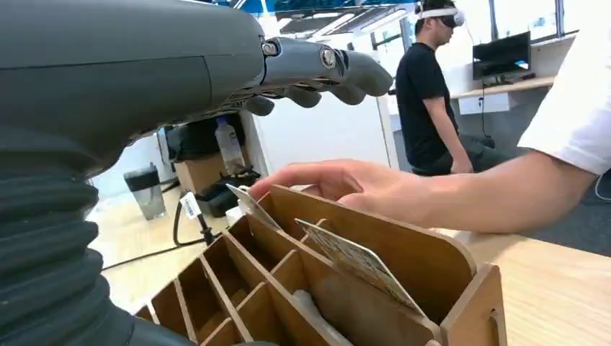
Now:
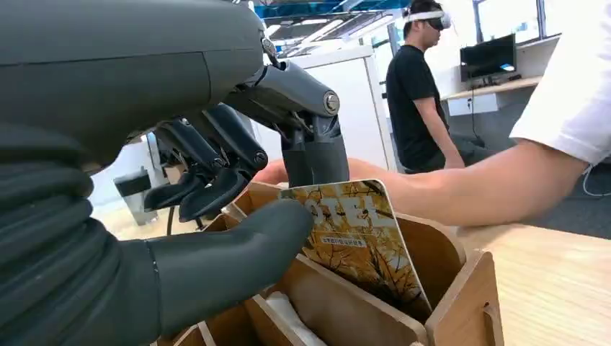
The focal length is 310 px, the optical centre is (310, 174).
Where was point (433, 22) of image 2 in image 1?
[445, 20]
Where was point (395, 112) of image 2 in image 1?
[405, 111]
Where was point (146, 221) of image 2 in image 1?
[154, 216]
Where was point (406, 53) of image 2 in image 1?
[416, 51]
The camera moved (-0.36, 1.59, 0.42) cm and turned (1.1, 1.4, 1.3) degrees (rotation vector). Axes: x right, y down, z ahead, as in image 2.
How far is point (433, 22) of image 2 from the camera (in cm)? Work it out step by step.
Match in image 1: (445, 20)
Lens distortion: small
Without the rotation = (445, 20) rotated by (-1.1, -1.4, -1.3) degrees = (432, 26)
Parallax in y = 26 - 22 = 4 px, too small to triangulate
Depth: about 157.3 cm
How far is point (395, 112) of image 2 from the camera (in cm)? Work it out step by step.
Match in image 1: (405, 111)
Lens distortion: small
Without the rotation = (405, 111) rotated by (-1.1, -1.4, -1.3) degrees = (395, 116)
Parallax in y = 116 - 112 = 4 px, too small to triangulate
Depth: about 162.7 cm
